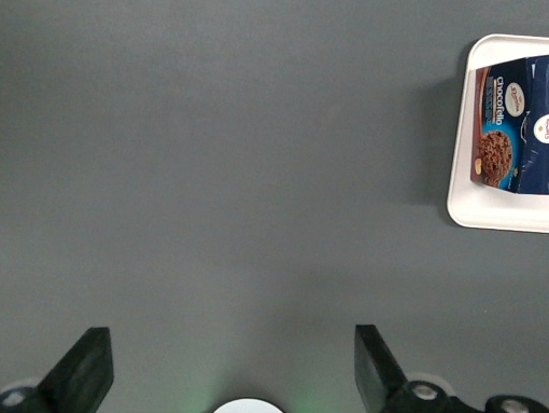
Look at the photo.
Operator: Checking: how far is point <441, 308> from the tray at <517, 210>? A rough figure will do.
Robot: 7 inches
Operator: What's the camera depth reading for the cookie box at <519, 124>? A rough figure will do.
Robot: 18 inches
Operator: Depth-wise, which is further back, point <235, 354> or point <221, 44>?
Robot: Point <235, 354>
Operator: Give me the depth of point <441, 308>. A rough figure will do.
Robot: 25 inches
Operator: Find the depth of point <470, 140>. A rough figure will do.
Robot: 22 inches
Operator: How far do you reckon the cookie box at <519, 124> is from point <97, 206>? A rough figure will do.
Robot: 21 inches
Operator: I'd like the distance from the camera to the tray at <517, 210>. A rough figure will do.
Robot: 24 inches
